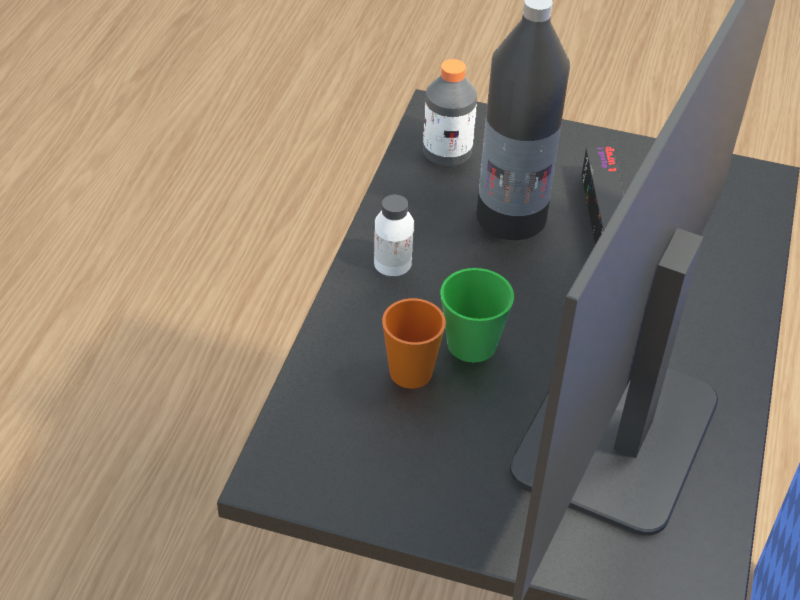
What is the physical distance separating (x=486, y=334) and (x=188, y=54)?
2191mm

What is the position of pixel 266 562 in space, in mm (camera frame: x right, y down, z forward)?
(-239, 471, 2319)

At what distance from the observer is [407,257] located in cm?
152.1

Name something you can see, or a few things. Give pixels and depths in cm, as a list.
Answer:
- cup (412, 327): 141.4 cm

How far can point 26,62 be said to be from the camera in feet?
10.94

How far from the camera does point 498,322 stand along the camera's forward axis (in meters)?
1.39

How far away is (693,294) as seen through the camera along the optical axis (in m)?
1.53

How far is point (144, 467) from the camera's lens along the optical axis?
8.056ft

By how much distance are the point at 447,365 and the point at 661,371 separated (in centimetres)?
26.6

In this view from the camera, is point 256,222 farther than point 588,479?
Yes

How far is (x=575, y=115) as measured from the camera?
325.1 cm

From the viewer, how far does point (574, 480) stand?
45.30 inches

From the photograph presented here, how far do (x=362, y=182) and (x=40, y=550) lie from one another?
3.835 feet

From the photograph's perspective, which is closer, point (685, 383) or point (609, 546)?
point (609, 546)

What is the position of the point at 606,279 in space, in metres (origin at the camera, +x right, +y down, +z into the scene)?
(0.147, -0.015, 0.918)

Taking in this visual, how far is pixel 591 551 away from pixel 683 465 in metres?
0.14

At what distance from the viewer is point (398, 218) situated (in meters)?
1.48

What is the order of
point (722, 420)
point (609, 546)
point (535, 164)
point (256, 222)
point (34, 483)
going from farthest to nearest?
point (256, 222) > point (34, 483) > point (535, 164) > point (722, 420) > point (609, 546)
